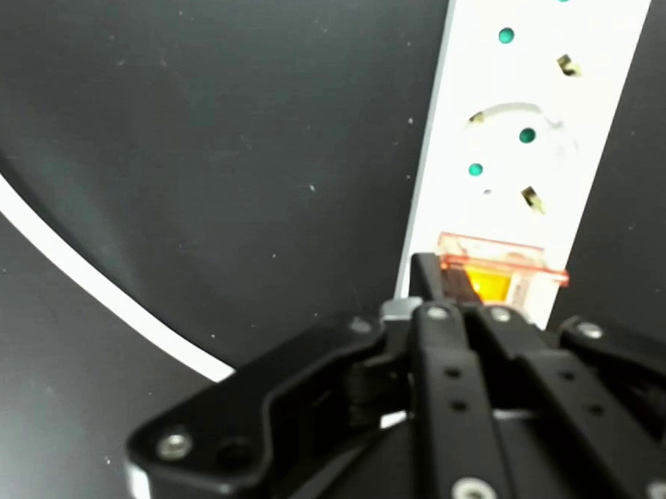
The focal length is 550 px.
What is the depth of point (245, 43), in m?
0.20
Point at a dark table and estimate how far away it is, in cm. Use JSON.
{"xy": [245, 123], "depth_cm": 20.8}
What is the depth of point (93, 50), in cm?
20.5
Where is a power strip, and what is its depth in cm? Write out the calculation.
Pixel: (523, 93)
Edges: (434, 89), (605, 142)
Size in the image = √((605 - 434)² + (142 - 89)²) = 179 px
Actual size ≈ 5.6 cm
Distance from the camera = focal length × actual size / size in the image = 550 × 5.6 / 179 = 17.2 cm
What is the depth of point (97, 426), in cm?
27.8
